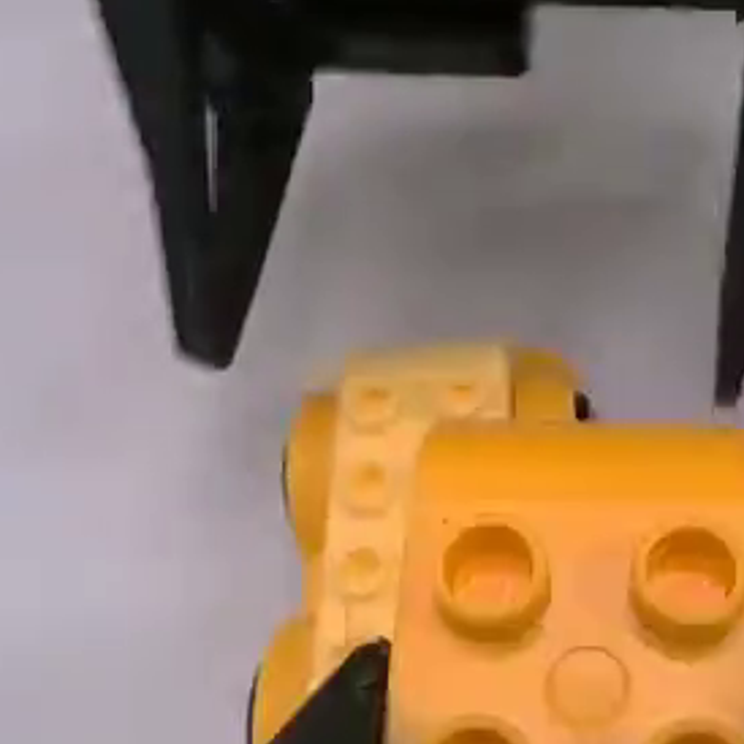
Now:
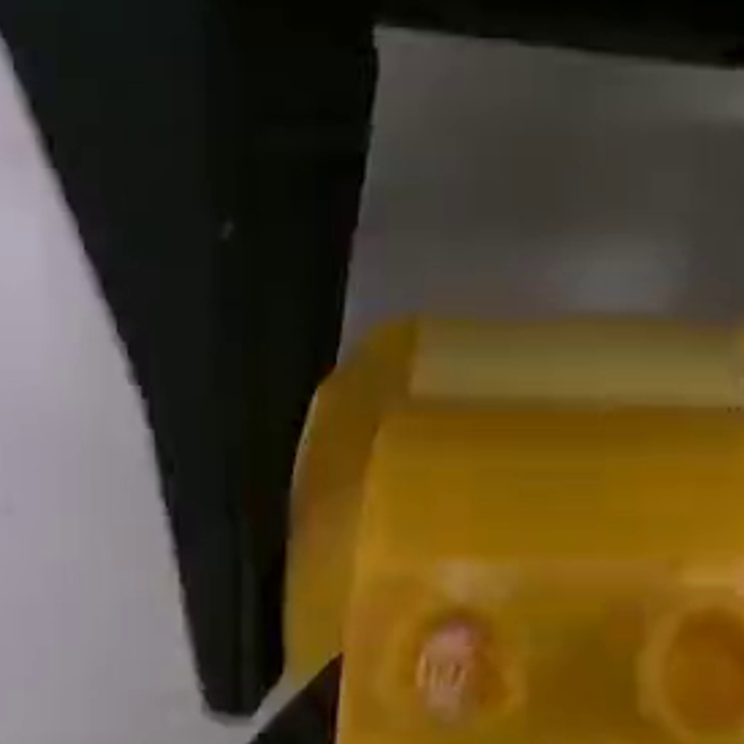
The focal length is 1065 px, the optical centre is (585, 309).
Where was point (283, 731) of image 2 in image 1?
on the gripper
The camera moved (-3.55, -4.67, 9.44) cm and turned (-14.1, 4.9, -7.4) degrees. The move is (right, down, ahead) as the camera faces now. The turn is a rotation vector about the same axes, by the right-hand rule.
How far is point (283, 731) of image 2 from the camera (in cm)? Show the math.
In image 1: it moves with the camera, so can't triangulate
Estimated depth ~ 7.3 cm
